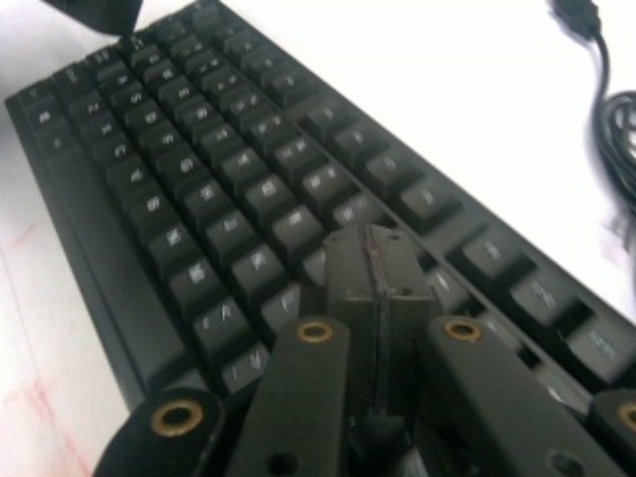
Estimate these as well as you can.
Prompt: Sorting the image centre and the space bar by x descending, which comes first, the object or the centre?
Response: the centre

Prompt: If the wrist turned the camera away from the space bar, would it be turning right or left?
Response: right

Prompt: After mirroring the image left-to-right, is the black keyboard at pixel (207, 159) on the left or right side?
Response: right

